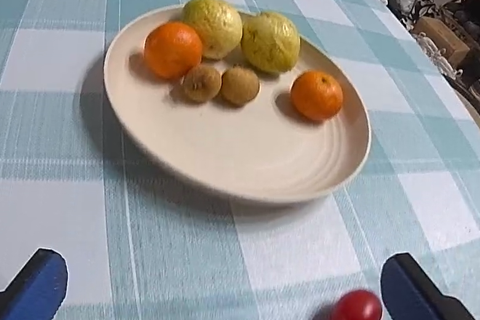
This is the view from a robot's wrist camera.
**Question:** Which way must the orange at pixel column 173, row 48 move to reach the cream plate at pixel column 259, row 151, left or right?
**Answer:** right

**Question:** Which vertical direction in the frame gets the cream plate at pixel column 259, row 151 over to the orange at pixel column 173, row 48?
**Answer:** up

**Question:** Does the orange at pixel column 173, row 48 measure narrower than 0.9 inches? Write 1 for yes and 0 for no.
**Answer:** 0

